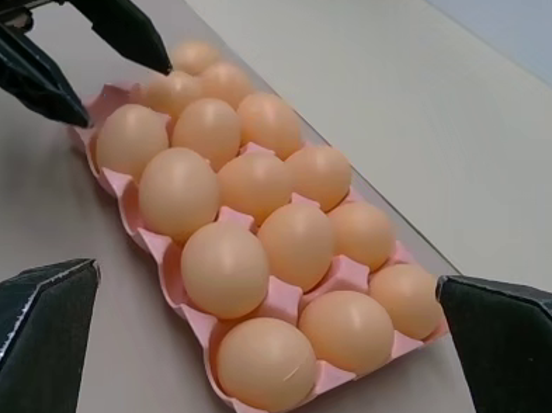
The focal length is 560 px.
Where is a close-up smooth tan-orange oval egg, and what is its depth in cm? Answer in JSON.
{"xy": [177, 184], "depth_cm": 26.2}
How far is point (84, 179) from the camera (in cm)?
33.0
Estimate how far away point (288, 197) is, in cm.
29.7
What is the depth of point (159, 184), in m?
0.263
